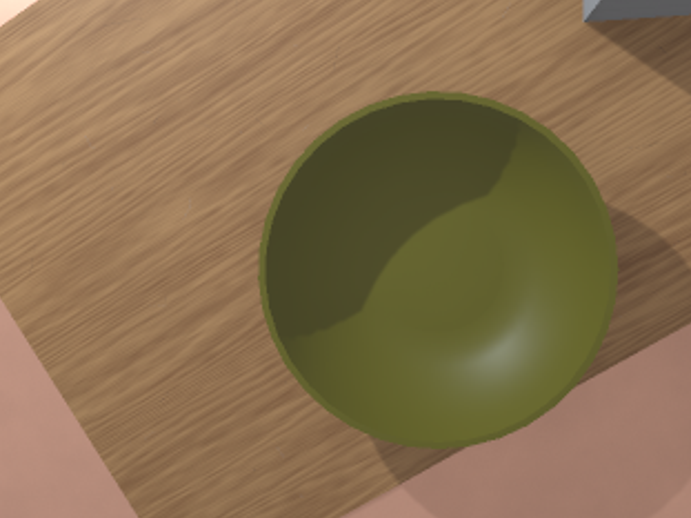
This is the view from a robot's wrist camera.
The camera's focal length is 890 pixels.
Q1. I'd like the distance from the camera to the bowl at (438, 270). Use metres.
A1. 0.402 m

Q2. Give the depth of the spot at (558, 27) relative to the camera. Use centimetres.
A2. 39.1 cm

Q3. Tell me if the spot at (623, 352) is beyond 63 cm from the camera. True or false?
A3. false

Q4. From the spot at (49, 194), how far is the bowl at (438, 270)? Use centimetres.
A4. 18.8 cm

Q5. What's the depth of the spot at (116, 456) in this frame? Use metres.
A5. 0.433 m

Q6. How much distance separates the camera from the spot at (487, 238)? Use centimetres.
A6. 39.8 cm

